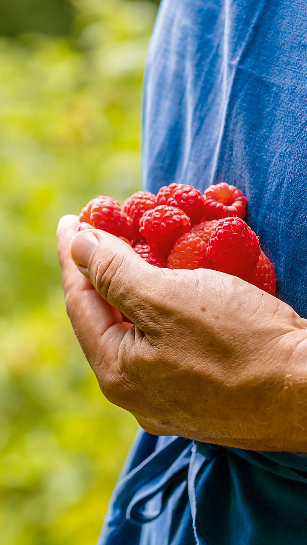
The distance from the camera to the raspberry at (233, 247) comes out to 11.4 inches.
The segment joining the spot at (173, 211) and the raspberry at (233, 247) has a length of 1.3 inches.
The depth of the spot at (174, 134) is 14.7 inches.
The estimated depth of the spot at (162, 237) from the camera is 12.1 inches.
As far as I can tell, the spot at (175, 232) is 12.1 inches from the camera.
